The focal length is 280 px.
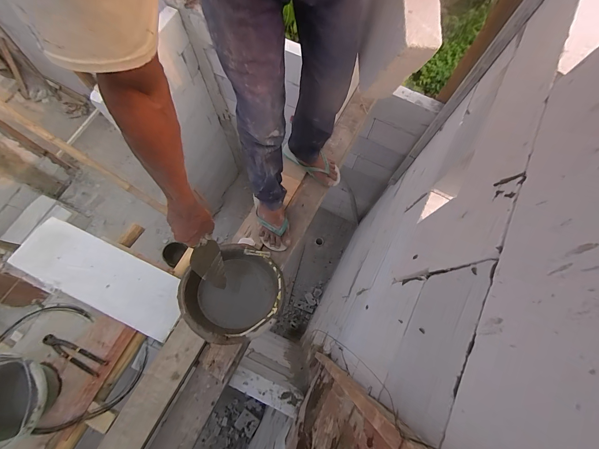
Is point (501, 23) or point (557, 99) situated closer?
point (557, 99)

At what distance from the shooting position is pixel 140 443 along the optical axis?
0.811 meters

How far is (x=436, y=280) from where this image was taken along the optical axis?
1.615ft

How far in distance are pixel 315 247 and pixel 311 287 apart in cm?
42.2

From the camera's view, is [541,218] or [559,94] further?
[559,94]

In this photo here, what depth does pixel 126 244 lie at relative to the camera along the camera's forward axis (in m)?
1.154

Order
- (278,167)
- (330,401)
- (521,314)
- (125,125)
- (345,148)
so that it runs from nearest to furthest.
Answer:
(521,314)
(125,125)
(330,401)
(278,167)
(345,148)

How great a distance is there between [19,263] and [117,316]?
374 mm

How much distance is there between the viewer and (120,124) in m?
0.355

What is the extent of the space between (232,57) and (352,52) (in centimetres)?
26.8

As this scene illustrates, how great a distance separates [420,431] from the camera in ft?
1.076

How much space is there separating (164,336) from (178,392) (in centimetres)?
18.5

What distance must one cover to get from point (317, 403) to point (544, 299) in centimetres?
68.6

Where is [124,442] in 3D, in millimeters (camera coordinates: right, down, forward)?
(-492, 613, 786)

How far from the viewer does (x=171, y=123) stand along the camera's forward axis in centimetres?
40.6

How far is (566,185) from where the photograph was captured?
0.302m

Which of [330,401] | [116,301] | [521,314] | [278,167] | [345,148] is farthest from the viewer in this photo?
[345,148]

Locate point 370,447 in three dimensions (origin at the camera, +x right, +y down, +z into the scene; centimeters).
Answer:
(10.1, 31.9, 40.0)

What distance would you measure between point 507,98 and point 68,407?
145.5 cm

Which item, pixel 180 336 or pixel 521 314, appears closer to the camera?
pixel 521 314

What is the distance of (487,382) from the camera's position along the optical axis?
0.274 metres

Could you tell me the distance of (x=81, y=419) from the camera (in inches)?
34.49

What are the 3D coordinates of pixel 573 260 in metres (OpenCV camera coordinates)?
(0.246, 0.032, 0.251)
